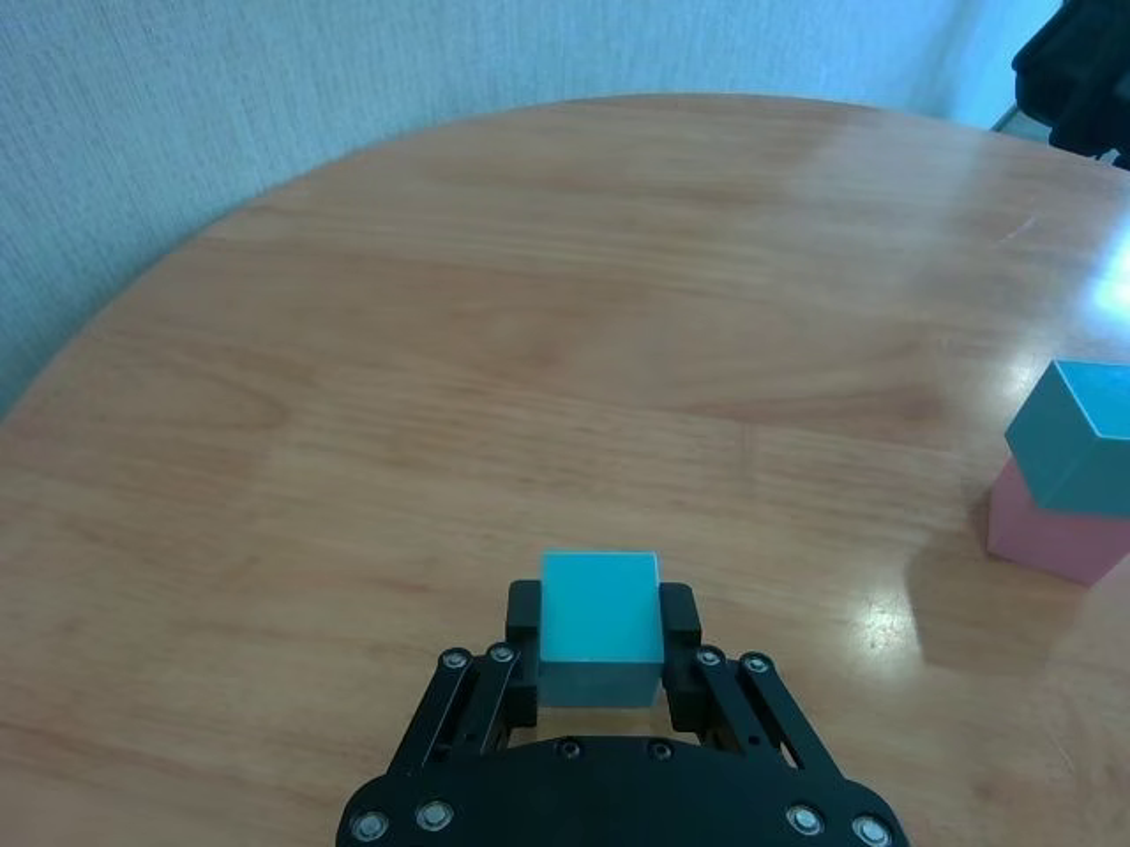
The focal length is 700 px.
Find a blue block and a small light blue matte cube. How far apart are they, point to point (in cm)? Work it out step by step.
Blue block: pixel (1069, 433), depth ≈ 18.0 cm
Small light blue matte cube: pixel (602, 627), depth ≈ 16.7 cm
Gap across the image ≈ 13.2 cm
Depth gap = 18.0 − 16.7 = 1.3 cm
Distance = √(gap across the image² + depth gap²) = √(13.2² + 1.3²) = 13.3 cm
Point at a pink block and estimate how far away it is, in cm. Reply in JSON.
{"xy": [1077, 547], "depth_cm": 19.9}
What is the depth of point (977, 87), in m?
1.636
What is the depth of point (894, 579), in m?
0.211
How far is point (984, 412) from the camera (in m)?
0.260
